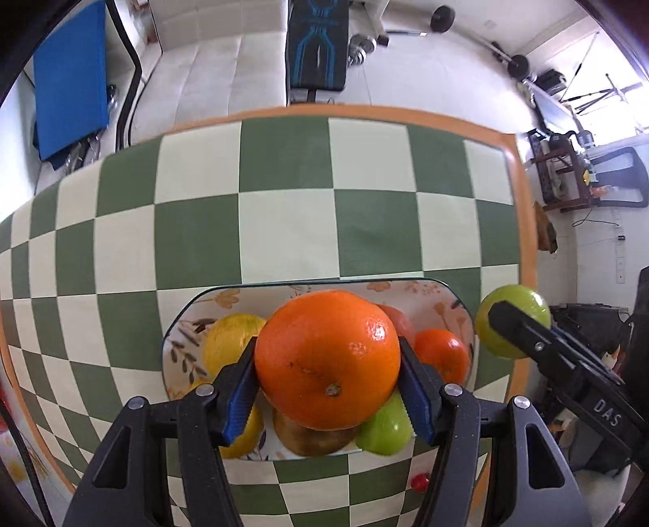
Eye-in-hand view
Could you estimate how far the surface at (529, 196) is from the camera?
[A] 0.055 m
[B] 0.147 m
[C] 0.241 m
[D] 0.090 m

[C]

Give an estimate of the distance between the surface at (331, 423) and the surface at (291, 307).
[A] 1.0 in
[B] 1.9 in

[B]

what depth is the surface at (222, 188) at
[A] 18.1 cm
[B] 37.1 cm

[A]

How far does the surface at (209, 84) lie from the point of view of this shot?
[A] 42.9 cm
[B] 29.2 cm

[A]

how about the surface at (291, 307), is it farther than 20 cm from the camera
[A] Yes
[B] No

[B]

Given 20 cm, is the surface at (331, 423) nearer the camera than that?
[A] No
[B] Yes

[B]

